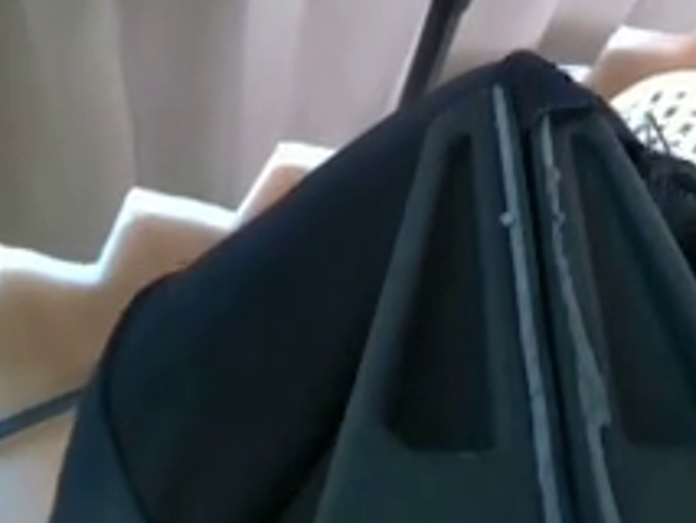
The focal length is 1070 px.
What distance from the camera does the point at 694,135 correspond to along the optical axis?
4.364 feet

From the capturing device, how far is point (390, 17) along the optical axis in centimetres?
120.7

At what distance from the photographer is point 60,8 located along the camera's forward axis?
3.129 feet

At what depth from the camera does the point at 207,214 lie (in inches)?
56.33

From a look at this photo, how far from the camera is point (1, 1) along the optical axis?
887 mm

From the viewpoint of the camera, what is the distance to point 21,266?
1378mm

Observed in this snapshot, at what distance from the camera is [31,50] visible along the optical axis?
3.107 ft
